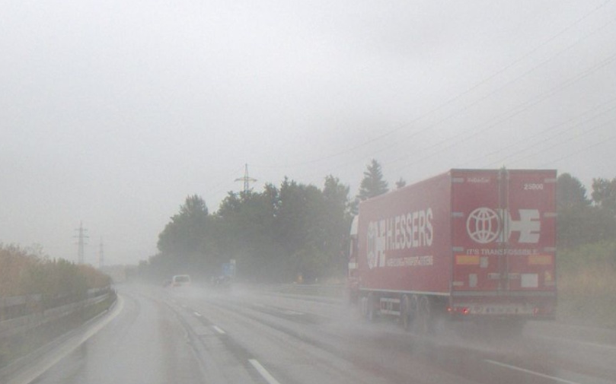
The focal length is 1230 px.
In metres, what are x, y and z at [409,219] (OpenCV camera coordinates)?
(2.36, 0.63, 29.20)

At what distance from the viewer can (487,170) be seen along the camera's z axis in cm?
2918

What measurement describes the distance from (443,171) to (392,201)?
1.35 m

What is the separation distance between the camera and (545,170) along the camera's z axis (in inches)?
1155

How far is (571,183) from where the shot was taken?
29.3m

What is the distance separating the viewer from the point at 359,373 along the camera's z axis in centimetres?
2888

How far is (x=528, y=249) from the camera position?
95.6 ft

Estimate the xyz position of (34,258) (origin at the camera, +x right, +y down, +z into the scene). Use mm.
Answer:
(-8212, 1920, 36452)

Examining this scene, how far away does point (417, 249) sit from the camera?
29.2 m

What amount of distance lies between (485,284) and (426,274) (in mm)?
1364

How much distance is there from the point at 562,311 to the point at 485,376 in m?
2.32

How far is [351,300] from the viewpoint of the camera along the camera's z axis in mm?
29033

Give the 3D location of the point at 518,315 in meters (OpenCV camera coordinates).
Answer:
(4.88, 2.75, 28.99)

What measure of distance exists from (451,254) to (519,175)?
2.37 metres

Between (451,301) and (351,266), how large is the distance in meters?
2.45

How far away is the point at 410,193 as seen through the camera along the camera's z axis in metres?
29.2

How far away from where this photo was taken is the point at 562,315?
2904 cm
